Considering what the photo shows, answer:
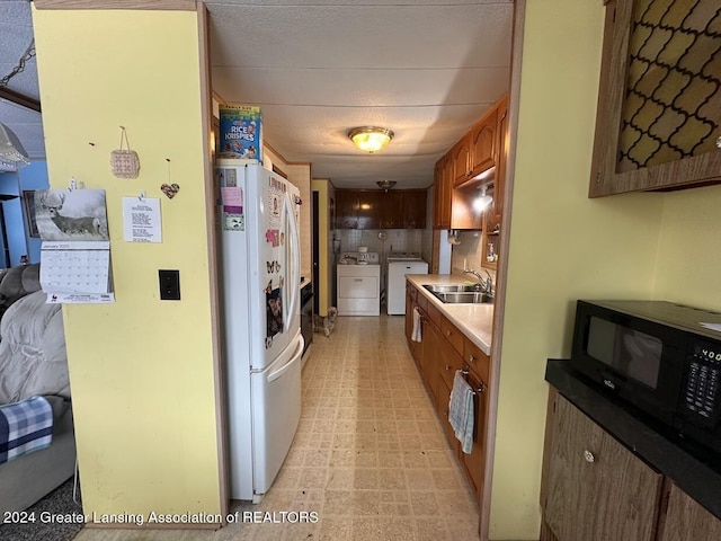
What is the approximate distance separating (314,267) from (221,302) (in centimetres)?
294

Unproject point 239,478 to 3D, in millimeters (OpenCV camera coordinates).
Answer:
(-594, 1020, 1464)

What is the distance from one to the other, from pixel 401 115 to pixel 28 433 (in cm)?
259

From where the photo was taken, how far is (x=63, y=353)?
5.02ft

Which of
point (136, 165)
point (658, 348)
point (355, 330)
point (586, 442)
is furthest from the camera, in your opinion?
point (355, 330)

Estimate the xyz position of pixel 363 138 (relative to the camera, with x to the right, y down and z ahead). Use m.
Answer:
(0.02, -1.00, 2.26)

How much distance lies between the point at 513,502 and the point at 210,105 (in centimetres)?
209

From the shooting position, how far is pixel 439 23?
46.0 inches

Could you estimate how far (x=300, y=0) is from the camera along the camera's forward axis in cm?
108

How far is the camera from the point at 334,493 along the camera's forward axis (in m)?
1.55

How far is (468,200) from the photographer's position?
2.85 meters

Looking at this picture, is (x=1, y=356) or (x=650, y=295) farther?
(x=1, y=356)

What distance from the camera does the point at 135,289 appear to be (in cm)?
125

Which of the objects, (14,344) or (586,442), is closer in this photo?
(586,442)

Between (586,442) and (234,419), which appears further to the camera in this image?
(234,419)

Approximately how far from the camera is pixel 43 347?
1.55 m

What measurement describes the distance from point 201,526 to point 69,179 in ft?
5.23

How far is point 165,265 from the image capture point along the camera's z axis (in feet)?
4.06

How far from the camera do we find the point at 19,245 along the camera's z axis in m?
5.05

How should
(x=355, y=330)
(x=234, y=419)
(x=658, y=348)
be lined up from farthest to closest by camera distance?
(x=355, y=330)
(x=234, y=419)
(x=658, y=348)

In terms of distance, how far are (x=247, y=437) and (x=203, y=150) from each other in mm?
1306

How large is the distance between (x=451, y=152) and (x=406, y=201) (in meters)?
2.53

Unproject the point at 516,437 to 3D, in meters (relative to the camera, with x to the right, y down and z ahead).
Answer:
(0.67, 0.72, 1.28)
